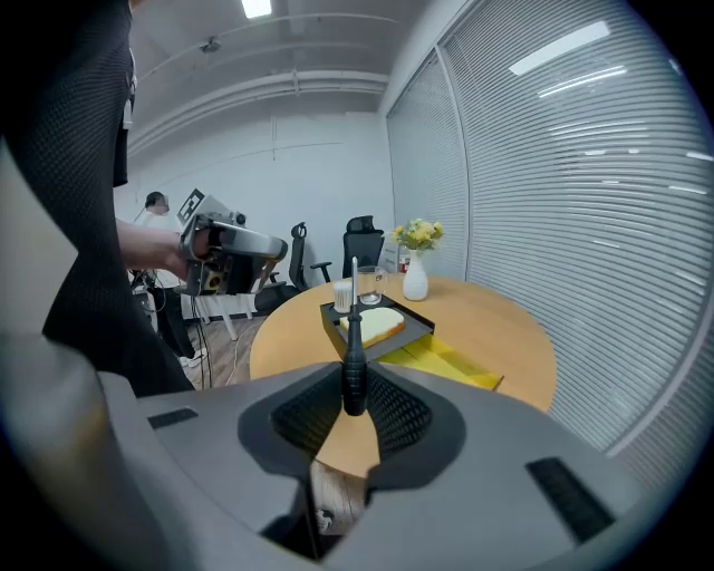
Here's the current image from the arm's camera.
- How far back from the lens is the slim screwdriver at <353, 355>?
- Estimated at 11.4 cm.
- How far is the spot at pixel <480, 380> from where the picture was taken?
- 25.5 cm or so.
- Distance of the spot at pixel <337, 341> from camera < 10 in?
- no
